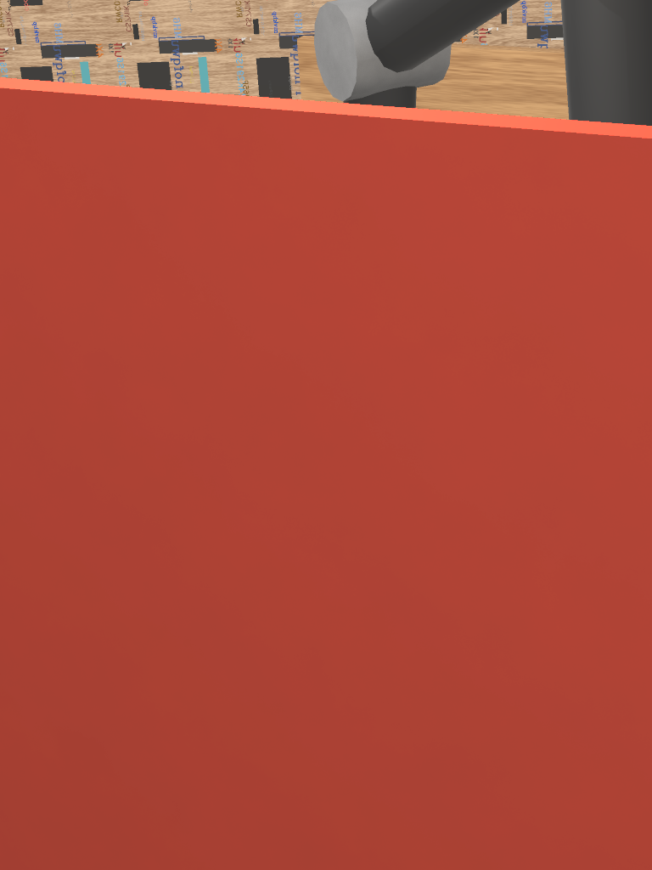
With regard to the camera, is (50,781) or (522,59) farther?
(522,59)

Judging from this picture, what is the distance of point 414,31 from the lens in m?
1.474

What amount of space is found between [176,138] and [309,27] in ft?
12.530

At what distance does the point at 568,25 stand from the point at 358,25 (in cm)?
35.4

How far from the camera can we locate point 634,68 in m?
1.226

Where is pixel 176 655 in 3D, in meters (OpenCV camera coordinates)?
(-0.095, 0.140, 1.018)

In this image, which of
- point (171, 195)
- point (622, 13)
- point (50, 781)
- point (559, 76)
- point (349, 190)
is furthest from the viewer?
point (559, 76)

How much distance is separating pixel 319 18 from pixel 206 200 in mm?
797

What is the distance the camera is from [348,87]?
5.172 ft

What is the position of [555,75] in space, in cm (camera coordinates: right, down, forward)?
(28.5, -44.5, 199.0)

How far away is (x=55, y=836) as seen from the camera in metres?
1.159

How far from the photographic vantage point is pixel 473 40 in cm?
450.2

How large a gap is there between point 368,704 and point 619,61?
21.86 inches

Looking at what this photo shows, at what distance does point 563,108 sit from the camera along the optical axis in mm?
2004

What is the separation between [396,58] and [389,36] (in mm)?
28

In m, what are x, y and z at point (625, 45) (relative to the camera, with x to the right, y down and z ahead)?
(0.227, -0.295, 1.218)

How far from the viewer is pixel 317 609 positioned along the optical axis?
3.090ft

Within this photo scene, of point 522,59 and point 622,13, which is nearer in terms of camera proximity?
point 622,13

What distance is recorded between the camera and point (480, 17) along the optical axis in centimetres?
140.5

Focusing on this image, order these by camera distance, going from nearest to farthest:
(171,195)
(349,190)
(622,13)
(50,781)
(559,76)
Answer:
(349,190), (171,195), (50,781), (622,13), (559,76)

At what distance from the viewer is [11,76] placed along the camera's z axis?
470.0 centimetres

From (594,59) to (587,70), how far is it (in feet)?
0.035
